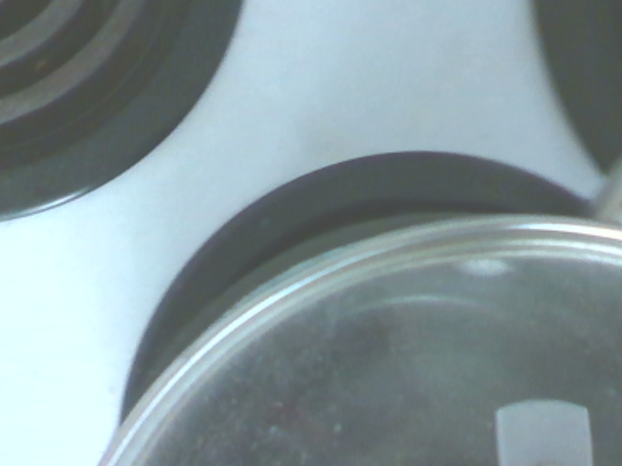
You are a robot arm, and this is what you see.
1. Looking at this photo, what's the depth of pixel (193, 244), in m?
0.315 m
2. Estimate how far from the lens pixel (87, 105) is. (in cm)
31.3 cm
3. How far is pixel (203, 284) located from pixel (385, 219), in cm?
5.8 cm
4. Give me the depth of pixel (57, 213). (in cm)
31.6 cm
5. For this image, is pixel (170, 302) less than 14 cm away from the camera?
No
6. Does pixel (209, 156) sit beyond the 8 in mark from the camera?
Yes
